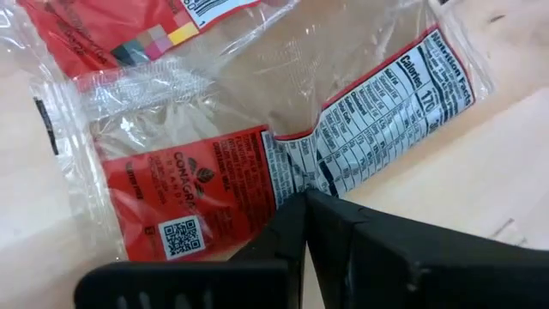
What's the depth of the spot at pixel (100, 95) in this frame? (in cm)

The camera is separated from the spot at pixel (100, 95) by 11.1 centimetres.

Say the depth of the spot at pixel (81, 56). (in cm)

Looking through the camera, the spot at pixel (81, 56) is about 11.0 centimetres away.

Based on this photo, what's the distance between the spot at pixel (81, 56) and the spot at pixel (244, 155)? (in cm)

The estimated distance from the spot at pixel (244, 155) to the spot at pixel (81, 56) is 7.6 centimetres.

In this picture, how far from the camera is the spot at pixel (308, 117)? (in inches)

Looking through the camera, the spot at pixel (308, 117) is about 4.9 inches away.

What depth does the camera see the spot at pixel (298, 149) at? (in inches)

Relative to the camera, the spot at pixel (298, 149) sits at a depth of 4.9 inches.

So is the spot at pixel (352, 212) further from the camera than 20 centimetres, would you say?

no

